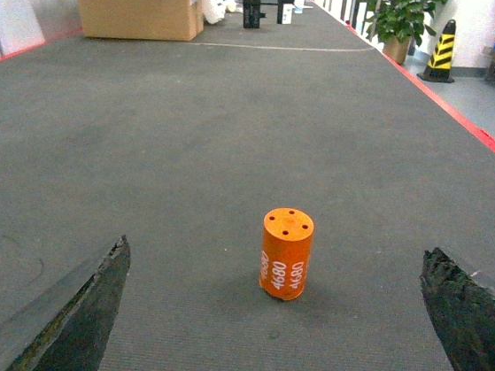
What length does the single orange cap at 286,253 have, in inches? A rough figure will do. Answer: 3 inches.
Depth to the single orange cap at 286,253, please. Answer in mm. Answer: About 308 millimeters.
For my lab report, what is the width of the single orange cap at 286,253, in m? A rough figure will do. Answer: roughly 0.04 meters
